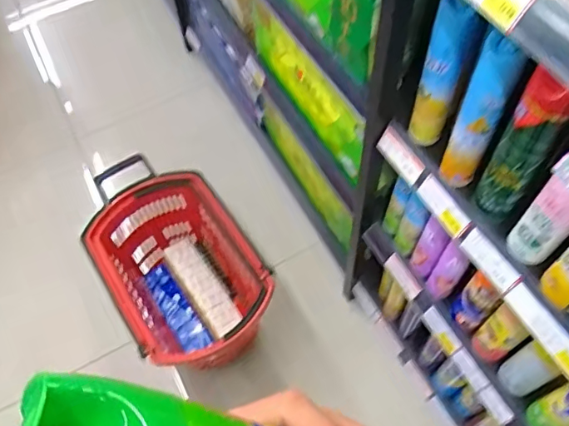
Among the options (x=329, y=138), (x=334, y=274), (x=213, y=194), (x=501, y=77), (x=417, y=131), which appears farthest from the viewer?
(x=334, y=274)

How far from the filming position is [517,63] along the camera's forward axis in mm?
583

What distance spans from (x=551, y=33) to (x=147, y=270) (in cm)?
122.7

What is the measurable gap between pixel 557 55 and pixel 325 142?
0.756 m

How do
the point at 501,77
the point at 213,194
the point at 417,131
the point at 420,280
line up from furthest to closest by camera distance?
the point at 213,194 > the point at 420,280 > the point at 417,131 > the point at 501,77

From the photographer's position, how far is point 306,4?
0.934 meters

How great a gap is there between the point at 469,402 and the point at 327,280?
1.805 feet

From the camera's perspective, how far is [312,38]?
1010 mm

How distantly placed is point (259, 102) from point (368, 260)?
58.0 centimetres

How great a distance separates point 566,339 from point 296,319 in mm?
1032

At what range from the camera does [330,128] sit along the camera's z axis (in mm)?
1156

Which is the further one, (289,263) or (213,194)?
(289,263)

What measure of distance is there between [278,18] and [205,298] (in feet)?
2.308

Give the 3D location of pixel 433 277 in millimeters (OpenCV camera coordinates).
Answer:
(283, 122, 985)

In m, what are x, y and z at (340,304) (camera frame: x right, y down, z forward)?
(0.169, 0.277, 1.567)

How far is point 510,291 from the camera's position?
0.714m

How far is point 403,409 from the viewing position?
1325 millimetres

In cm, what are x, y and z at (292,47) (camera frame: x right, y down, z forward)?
(1.8, -37.3, 116.8)

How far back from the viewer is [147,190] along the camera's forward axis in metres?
1.296

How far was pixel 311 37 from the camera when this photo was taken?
1.014m

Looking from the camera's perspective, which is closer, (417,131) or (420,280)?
(417,131)

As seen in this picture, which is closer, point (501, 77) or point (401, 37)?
point (501, 77)

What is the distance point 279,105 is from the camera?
4.641 feet
